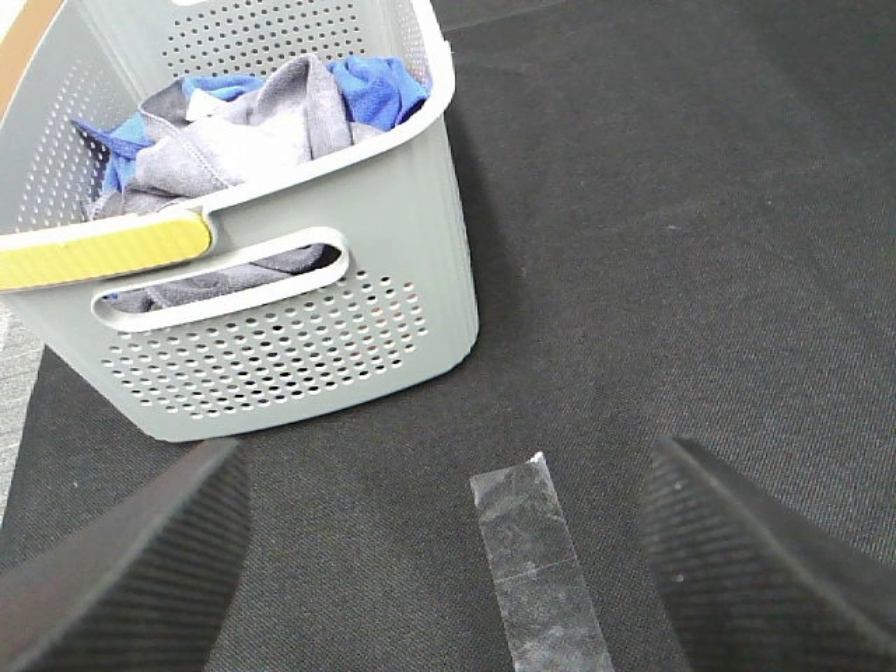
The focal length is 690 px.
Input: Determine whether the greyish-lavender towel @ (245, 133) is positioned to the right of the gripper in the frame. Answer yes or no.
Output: no
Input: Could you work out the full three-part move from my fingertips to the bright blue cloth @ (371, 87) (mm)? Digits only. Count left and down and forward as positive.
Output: 47, -42, 424
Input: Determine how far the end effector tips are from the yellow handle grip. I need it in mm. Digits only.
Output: 228
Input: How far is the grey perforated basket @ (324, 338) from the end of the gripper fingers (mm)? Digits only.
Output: 266
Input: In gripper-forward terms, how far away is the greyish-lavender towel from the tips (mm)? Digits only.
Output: 352
